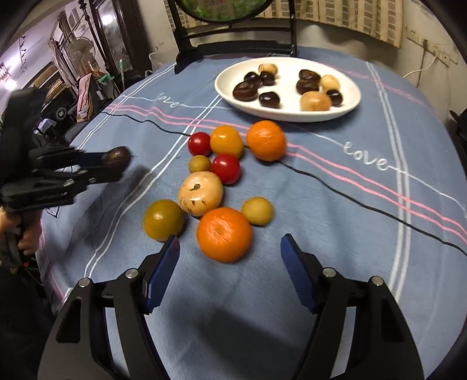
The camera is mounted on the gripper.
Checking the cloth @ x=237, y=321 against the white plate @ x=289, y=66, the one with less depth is the cloth.
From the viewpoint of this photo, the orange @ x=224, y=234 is 13.0 cm away.
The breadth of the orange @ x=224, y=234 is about 4.3 cm.
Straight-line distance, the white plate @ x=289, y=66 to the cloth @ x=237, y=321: 43.9 cm.
